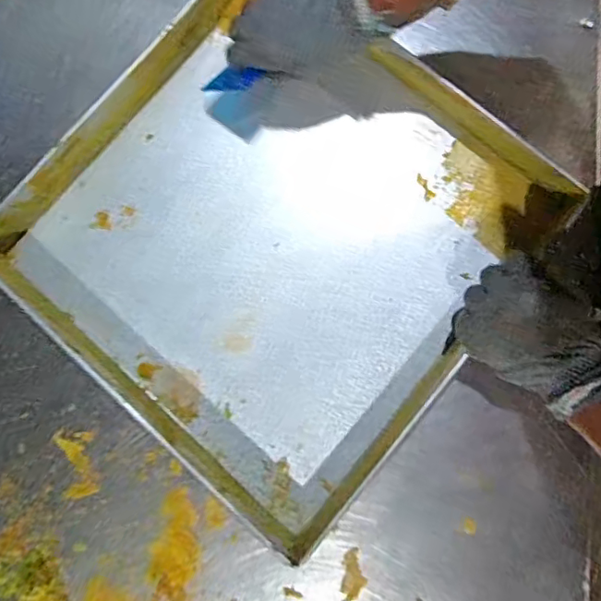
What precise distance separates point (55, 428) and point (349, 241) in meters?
0.375

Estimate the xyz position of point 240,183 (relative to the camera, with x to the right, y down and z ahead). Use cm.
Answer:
(-6.8, -13.8, 59.5)

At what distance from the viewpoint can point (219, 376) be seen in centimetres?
59.9

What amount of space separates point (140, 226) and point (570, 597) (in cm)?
59.0

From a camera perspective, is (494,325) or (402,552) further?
(402,552)

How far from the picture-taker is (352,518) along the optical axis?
58.2 centimetres

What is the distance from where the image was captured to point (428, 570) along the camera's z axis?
590 millimetres

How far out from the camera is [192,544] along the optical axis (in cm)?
59.7

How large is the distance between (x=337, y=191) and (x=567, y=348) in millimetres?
278

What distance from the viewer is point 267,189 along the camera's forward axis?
0.594 metres

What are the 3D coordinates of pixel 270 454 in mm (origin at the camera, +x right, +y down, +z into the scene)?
(-31, 152, 594)

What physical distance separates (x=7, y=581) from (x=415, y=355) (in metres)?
0.478

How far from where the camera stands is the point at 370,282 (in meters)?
0.592

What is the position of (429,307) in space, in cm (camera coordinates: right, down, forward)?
(13.9, 0.1, 58.6)

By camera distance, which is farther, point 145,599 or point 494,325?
point 145,599

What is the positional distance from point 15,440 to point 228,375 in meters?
0.236

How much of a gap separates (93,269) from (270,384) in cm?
23.5

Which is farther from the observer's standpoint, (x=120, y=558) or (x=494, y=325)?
(x=120, y=558)

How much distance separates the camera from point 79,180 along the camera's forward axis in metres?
0.612

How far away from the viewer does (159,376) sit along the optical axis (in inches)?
23.60

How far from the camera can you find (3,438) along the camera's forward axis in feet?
1.990
